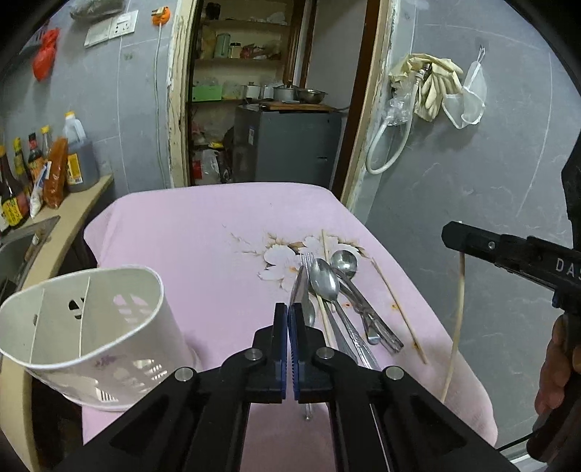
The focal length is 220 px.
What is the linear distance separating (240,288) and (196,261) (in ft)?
0.269

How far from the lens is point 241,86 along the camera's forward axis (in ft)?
4.900

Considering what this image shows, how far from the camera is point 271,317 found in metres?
0.259

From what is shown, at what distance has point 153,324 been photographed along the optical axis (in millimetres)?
106

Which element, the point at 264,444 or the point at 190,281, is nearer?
the point at 264,444

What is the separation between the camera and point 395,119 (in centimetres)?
61.1

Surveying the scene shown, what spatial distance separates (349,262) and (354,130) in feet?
2.476

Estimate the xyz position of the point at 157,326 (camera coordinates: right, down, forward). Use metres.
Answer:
(-0.076, 0.043, 0.110)

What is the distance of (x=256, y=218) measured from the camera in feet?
1.351

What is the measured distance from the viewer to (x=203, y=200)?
40.6 centimetres

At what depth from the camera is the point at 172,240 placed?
1.076ft

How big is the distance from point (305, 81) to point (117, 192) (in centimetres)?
162.0

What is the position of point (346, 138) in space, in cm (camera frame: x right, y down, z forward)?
(26.4, -51.1, 88.0)

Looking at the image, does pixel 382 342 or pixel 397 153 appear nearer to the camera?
pixel 382 342

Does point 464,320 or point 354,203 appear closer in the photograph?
point 464,320

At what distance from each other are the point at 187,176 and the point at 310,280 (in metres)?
0.652

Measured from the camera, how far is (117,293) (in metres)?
0.136

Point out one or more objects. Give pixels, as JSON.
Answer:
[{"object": "fork", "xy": [308, 260]}]
